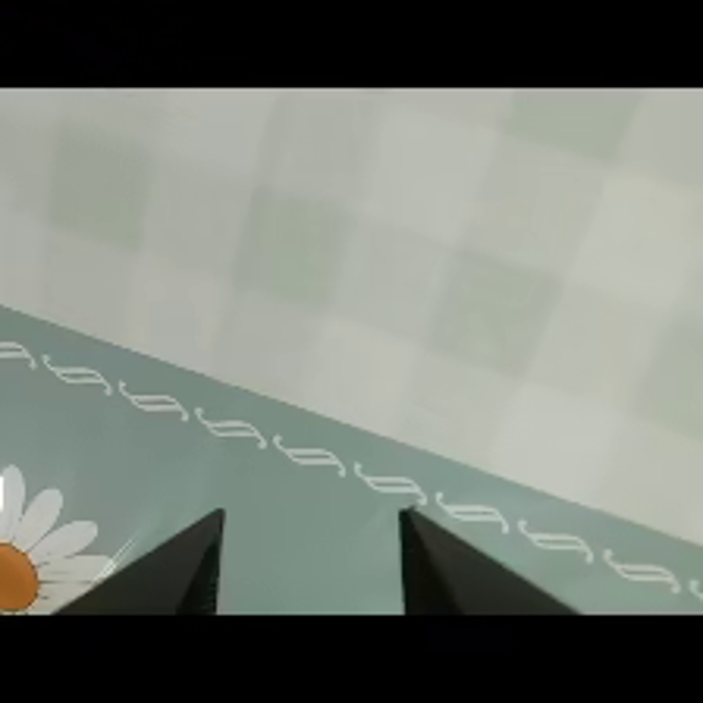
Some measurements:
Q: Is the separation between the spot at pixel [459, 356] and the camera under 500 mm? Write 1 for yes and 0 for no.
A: 1
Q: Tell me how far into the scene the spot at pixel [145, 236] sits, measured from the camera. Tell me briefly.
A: The camera is 283 mm from the spot at pixel [145, 236].
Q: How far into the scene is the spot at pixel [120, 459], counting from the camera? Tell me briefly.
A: 322 mm.
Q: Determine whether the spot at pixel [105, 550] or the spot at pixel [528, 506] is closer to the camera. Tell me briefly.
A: That would be the spot at pixel [528, 506].
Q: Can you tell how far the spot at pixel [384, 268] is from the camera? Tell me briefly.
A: Close to 270 mm.
